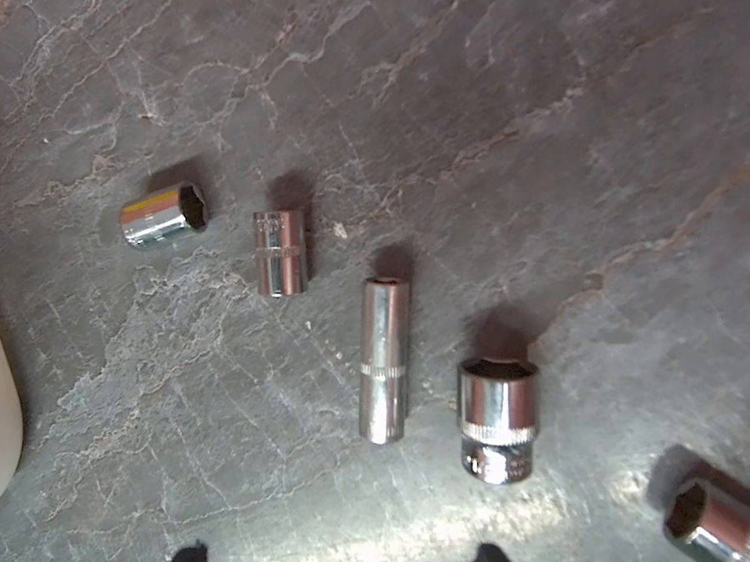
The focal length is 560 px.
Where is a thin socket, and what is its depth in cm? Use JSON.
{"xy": [382, 368], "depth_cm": 17.5}
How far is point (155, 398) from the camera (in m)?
0.215
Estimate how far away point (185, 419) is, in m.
0.212
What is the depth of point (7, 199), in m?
0.225
